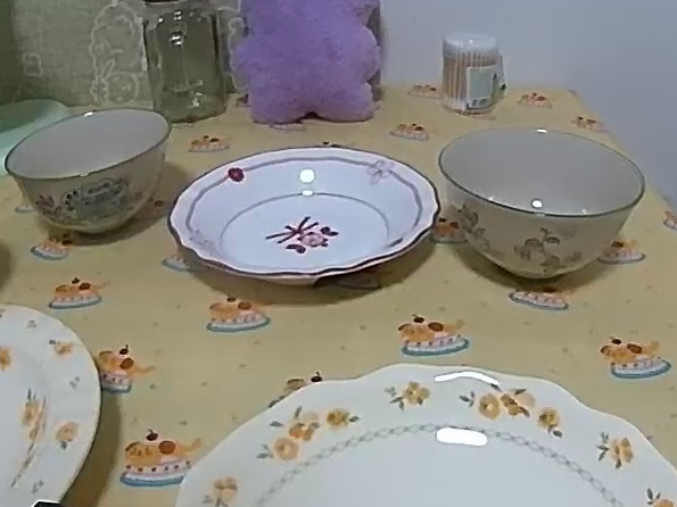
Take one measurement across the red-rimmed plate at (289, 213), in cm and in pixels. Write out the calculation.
Physical span ~ 17.4 cm
Opposite edges: (170, 214), (435, 214)
Span in the image = 435 - 170 = 265 px
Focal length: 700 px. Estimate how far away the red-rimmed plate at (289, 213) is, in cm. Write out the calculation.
Depth = focal length * physical span / span in the image = 700 * 17.4 / 265 = 46.0 cm
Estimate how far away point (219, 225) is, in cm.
47.4
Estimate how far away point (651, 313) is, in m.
0.410
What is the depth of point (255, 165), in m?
0.513
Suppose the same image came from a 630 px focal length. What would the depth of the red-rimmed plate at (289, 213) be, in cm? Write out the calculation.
Depth = focal length * physical span / span in the image = 630 * 17.4 / 265 = 41.4 cm
